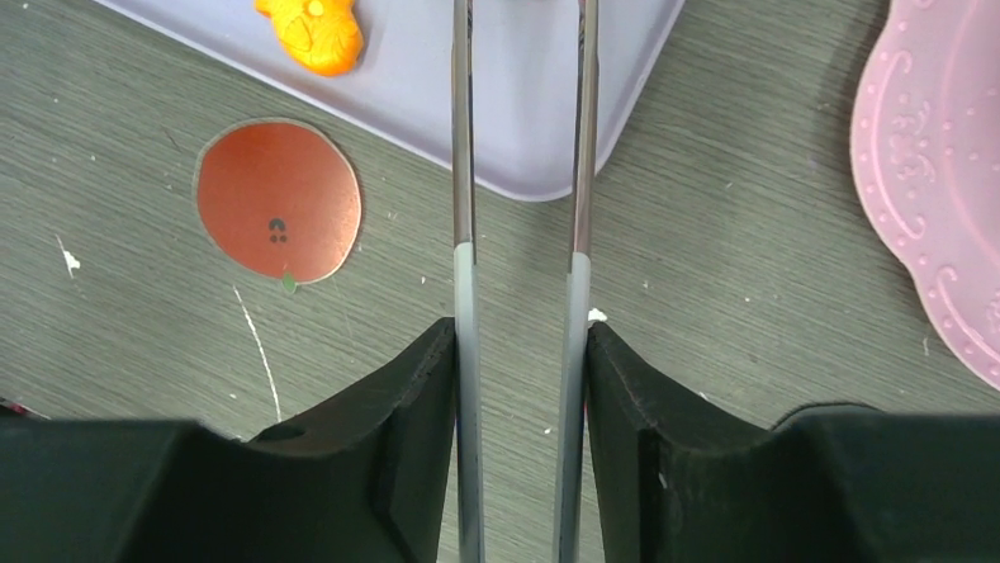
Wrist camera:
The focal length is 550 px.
**To bring the orange fish and the gripper together by moving only the orange fish, which way should it go in the camera view: left or right?**
Right

**Splitting the image down the middle, would the right piece hold more or less of the orange fish than the left piece?**
Less

